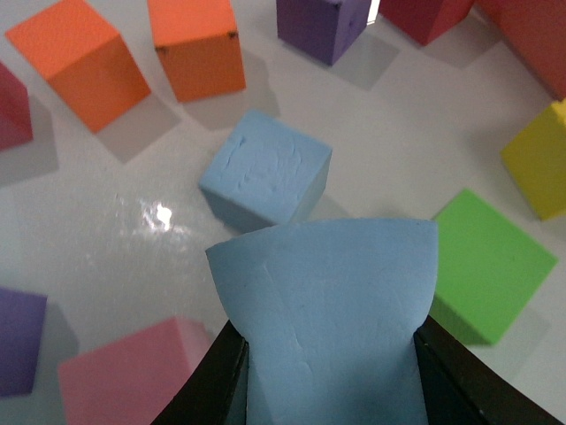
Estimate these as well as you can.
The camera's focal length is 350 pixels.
**Question:** Which of the white table near (105, 247) and the surface at (375, 411) is at the front, depth-wise?
**Answer:** The surface at (375, 411)

**Question:** How far is the surface at (343, 273) from where the picture was taken?
**Answer:** 3.3 in

**Question:** distance from camera to the blue block near (265, 173)?
**Answer:** 8.0 in

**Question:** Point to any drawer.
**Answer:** This photo doesn't show any drawer.

**Question:** The surface at (249, 204) — depth?
**Answer:** 7.7 in

